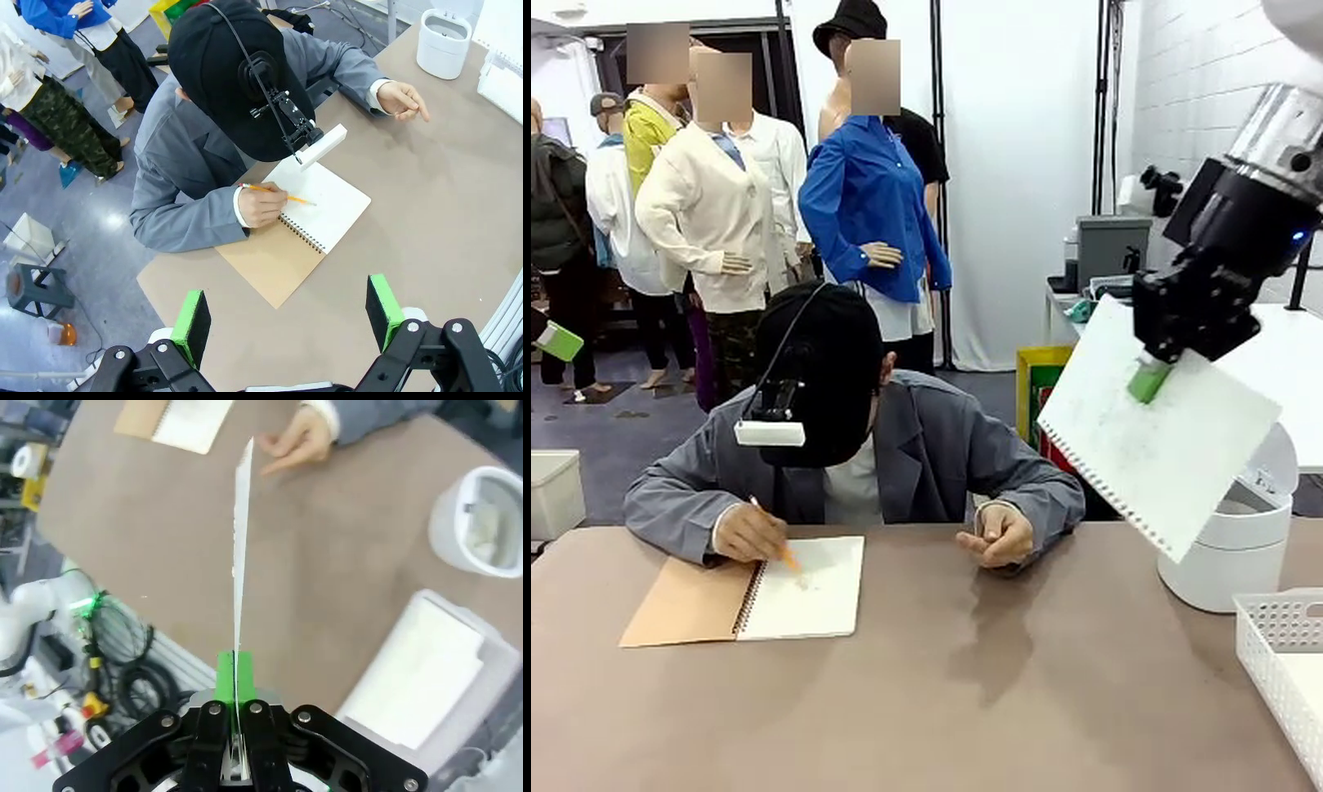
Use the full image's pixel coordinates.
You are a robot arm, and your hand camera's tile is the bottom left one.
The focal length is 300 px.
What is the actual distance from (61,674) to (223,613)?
757 mm

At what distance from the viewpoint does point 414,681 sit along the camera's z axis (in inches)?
17.62

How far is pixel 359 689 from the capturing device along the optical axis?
0.476 m

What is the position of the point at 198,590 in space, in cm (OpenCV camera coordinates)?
(-11.7, -2.2, 53.7)

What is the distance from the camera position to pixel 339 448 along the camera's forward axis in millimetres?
424

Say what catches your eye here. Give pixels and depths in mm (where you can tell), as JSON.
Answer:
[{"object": "paper", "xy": [238, 539]}, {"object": "white round bin", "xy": [482, 522], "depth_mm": 351}, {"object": "white perforated basket", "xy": [490, 679], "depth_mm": 374}]

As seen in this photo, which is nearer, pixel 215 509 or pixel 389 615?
pixel 389 615

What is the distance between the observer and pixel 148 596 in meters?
0.571

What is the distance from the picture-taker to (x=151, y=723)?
9.6cm

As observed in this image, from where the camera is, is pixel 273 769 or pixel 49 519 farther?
pixel 49 519

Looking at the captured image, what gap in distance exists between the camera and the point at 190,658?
725mm

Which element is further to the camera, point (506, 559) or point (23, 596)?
point (23, 596)

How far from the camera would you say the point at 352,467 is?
16.72 inches

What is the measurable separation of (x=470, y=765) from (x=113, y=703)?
5.865ft

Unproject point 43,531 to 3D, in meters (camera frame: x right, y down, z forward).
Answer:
(-0.608, -0.200, 0.653)

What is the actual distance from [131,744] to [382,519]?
1.475 ft

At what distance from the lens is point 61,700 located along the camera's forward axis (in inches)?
33.81

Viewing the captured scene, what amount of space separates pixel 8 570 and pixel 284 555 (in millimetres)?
2932
